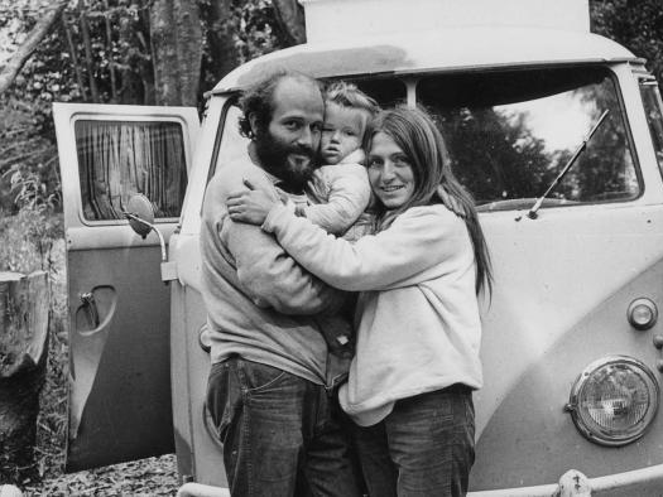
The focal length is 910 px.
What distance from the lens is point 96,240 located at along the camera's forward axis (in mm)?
4138

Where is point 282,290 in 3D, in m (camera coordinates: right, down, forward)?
(-0.13, 0.11, 2.33)

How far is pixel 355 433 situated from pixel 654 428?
42.3 inches

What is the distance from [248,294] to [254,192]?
27 centimetres

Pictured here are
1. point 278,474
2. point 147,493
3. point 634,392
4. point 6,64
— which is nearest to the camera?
point 278,474

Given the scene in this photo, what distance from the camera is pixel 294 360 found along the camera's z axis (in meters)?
2.41

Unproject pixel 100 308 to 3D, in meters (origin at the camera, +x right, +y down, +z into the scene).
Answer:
(-1.05, 0.27, 4.18)

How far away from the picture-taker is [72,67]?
1609 centimetres

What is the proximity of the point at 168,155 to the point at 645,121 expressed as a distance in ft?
7.77

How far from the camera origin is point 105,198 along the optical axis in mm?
4358

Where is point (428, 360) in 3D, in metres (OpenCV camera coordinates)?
(0.25, 0.29, 2.37)

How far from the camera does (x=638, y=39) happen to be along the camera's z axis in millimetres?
13358

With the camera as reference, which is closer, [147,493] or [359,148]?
[359,148]

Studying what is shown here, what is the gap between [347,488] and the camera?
2575 mm

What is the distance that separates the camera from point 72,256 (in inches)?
160

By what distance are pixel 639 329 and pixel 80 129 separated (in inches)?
105

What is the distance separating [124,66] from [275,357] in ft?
40.4

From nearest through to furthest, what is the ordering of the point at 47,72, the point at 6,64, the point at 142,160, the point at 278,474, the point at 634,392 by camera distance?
the point at 278,474 → the point at 634,392 → the point at 142,160 → the point at 6,64 → the point at 47,72

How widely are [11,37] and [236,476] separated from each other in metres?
12.5

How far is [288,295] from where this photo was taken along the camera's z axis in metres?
2.34

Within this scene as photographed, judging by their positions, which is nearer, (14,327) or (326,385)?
(326,385)

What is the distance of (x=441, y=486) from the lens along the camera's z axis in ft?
7.85

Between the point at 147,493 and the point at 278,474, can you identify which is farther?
the point at 147,493
